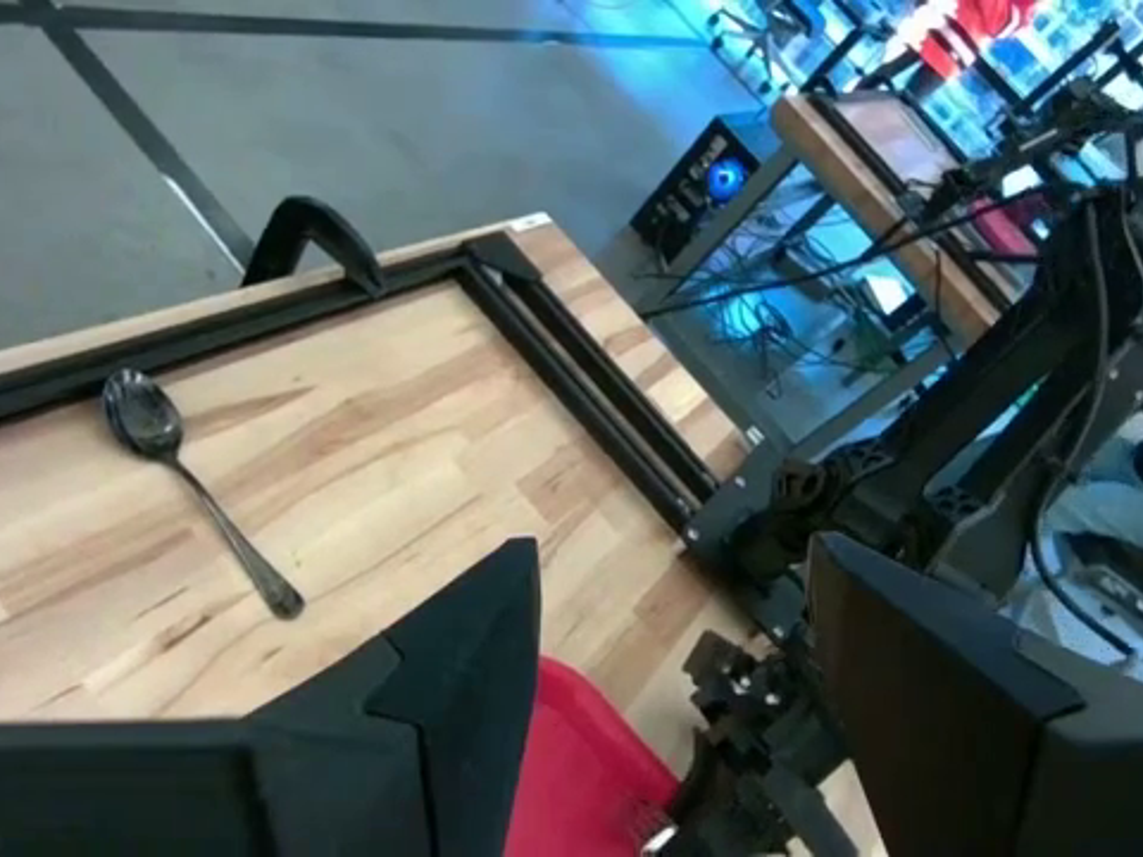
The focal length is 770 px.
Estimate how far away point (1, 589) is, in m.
0.366
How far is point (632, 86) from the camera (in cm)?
356.2
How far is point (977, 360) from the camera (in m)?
0.536
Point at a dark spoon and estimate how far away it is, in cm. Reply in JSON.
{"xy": [144, 415], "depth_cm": 44.0}
